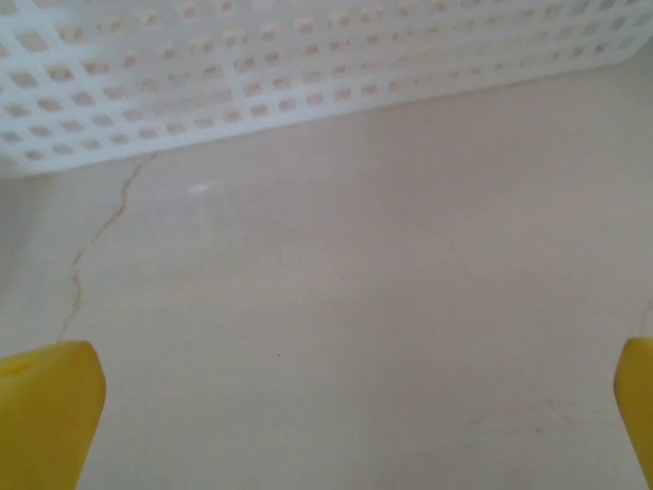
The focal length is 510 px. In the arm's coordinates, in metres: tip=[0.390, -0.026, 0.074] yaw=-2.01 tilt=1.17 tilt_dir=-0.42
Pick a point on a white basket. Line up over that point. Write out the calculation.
White basket: pixel (108, 39)
Where the gripper would land: (369, 448)
Offset right in the image: about -0.066 m
Offset up in the image: about 0.083 m
Image right, in the arm's axes = (cos(yaw), sin(yaw)) = (cos(-2.01), sin(-2.01)) = (-0.425, -0.905)
Image up, in the arm's axes = (-sin(yaw), cos(yaw)) = (0.905, -0.425)
Move = offset right * image right + offset up * image up = -0.066 * (-0.425, -0.905) + 0.083 * (0.905, -0.425) = (0.103, 0.024) m
New position = tip + move = (0.390, -0.026) + (0.103, 0.024) = (0.493, -0.002) m
Distance to move = sqrt(0.103^2 + 0.024^2) = 0.106 m
Lined up already (within 0.02 m)? 0.106 >= 0.02, so no
